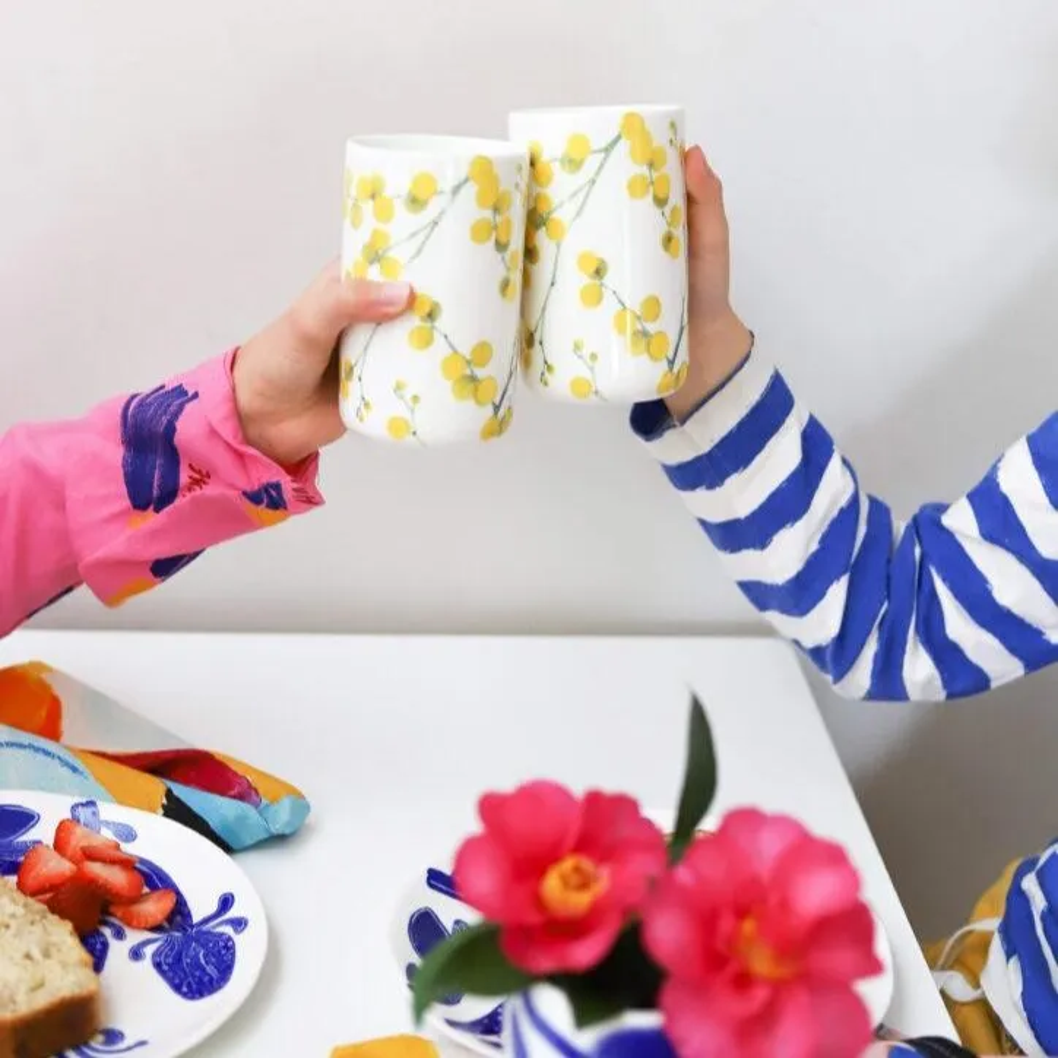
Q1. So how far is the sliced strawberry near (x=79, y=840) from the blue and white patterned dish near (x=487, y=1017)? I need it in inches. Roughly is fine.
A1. 8 inches.

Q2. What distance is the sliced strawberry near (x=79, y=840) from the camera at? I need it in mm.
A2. 867 millimeters.

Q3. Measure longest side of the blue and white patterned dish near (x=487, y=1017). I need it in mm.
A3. 204 millimeters.

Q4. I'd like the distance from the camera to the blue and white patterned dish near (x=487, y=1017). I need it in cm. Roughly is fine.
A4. 79 centimeters.

